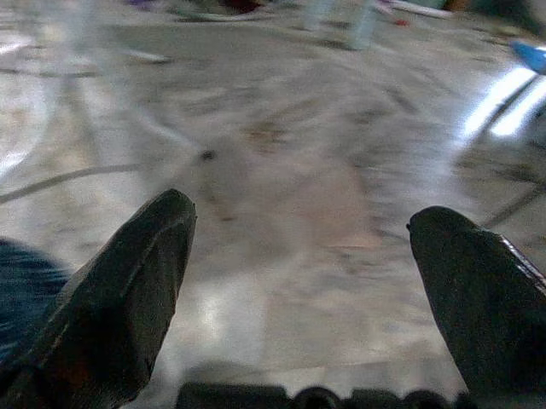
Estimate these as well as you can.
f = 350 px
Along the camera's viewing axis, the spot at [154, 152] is 40.3 in out.
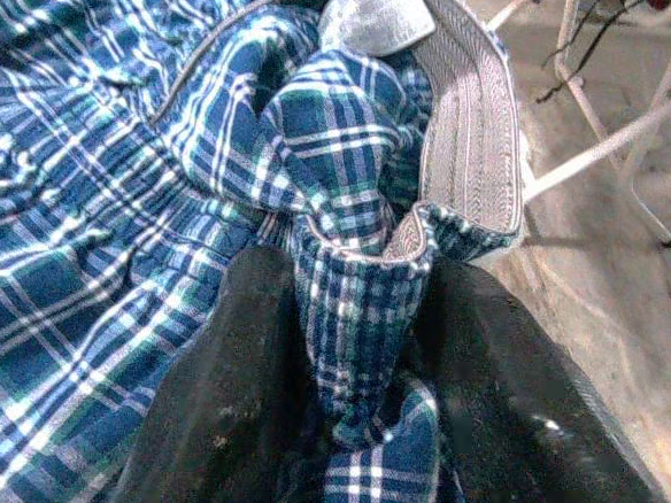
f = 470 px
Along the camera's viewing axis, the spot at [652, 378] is 34.2 in out.
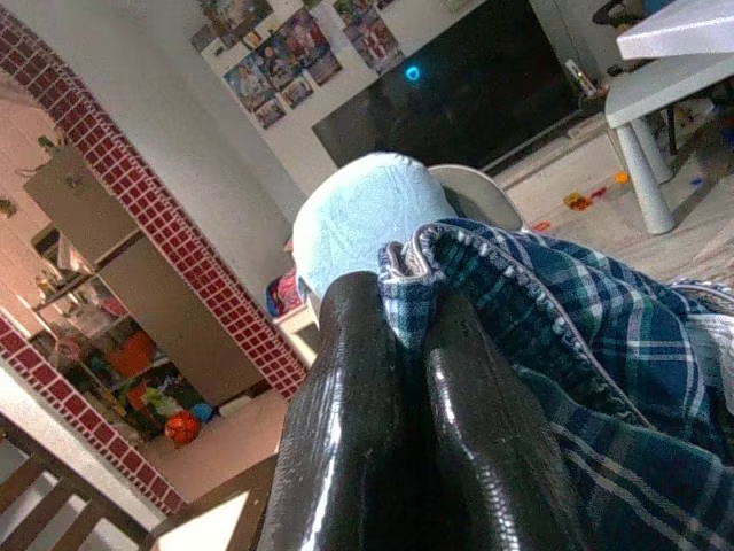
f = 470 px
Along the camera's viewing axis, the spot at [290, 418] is 2.5 in out.
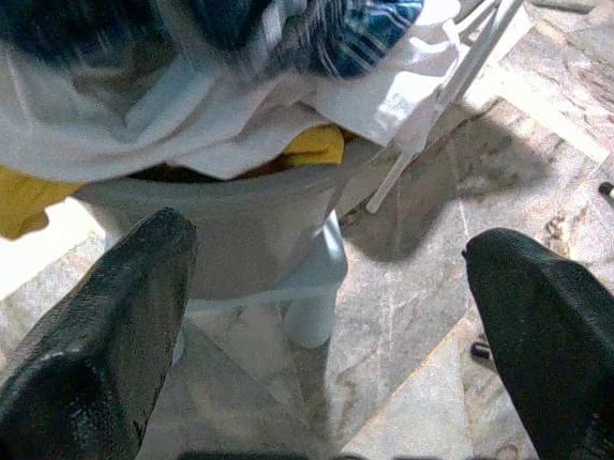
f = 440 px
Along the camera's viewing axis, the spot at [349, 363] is 30.9 in out.
